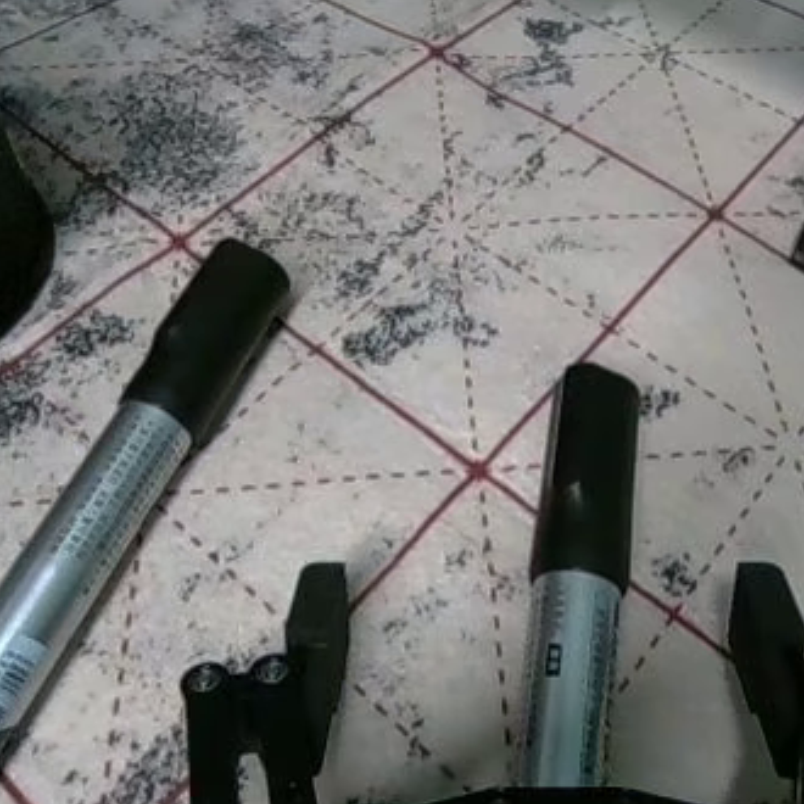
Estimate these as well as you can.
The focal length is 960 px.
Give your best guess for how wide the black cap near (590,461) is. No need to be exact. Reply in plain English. About 2 cm, judging by the image.
